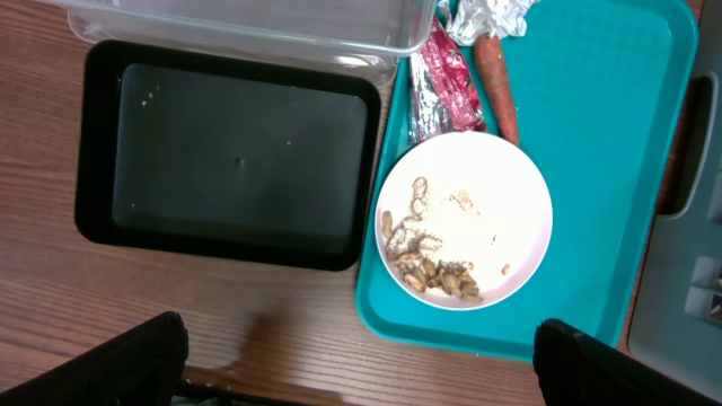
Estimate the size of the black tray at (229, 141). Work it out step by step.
Actual size ≈ 27.7 cm
Edges: (81, 139), (371, 173)
Size in pixels = √((371 − 81)² + (173 − 139)²) = 292 px
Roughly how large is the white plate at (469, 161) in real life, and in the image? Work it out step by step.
Actual size ≈ 18.5 cm
Edges: (463, 133), (463, 309)
Size in pixels = 309 − 133 = 176 px
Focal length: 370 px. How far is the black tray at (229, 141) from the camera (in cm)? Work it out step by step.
Depth = focal length × actual size / size in pixels = 370 × 27.7 / 292 = 35.1 cm
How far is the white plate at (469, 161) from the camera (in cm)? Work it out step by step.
Depth = focal length × actual size / size in pixels = 370 × 18.5 / 176 = 38.9 cm
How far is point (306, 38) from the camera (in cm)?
28.1
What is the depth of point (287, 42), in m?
0.290
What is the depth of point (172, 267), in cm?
38.4
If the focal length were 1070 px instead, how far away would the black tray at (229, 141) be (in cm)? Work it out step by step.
Depth = focal length × actual size / size in pixels = 1070 × 27.7 / 292 = 101.5 cm
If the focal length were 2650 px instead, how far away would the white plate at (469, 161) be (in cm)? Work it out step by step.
Depth = focal length × actual size / size in pixels = 2650 × 18.5 / 176 = 278.6 cm
